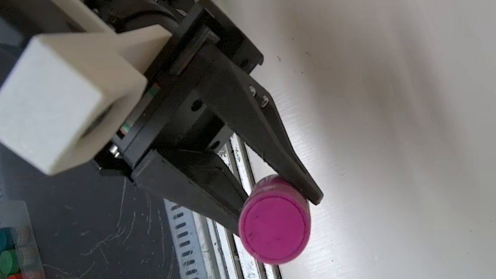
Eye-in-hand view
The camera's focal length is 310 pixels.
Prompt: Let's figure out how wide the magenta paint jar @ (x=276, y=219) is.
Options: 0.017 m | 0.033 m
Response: 0.033 m

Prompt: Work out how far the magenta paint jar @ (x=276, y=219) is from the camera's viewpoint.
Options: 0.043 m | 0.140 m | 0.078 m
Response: 0.140 m

